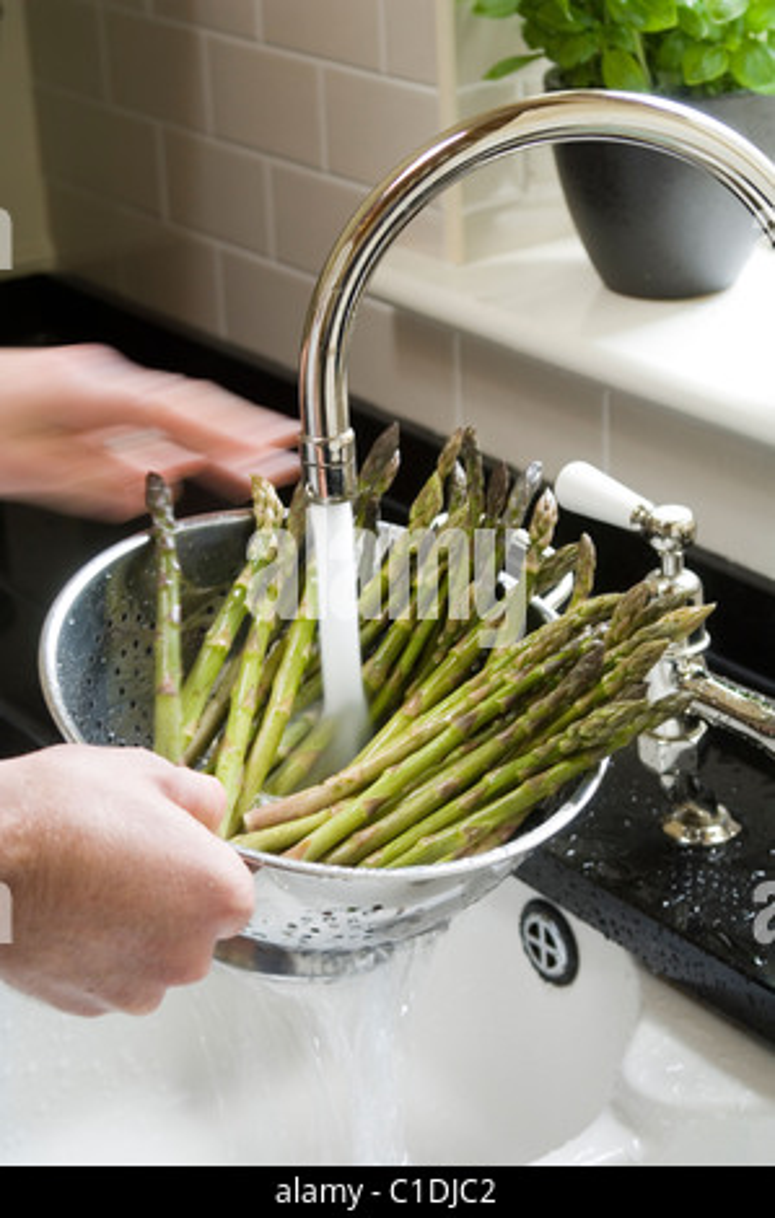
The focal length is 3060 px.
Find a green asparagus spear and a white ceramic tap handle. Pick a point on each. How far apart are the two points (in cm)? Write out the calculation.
Green asparagus spear: at (167, 623), depth ≈ 143.2 cm
White ceramic tap handle: at (600, 496), depth ≈ 142.9 cm
Difference in the image plane ≈ 21.1 cm
Depth difference = 143.2 - 142.9 = 0.3 cm
Distance = sqrt(difference in the image plane^2 + depth difference^2) = sqrt(21.1^2 + 0.3^2) = 21.1 cm
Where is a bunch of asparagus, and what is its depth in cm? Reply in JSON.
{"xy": [418, 672], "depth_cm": 143.2}
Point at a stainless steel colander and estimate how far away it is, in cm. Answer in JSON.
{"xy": [286, 892], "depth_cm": 127.6}
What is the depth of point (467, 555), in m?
1.445
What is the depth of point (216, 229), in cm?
194.0
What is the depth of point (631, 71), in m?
1.588
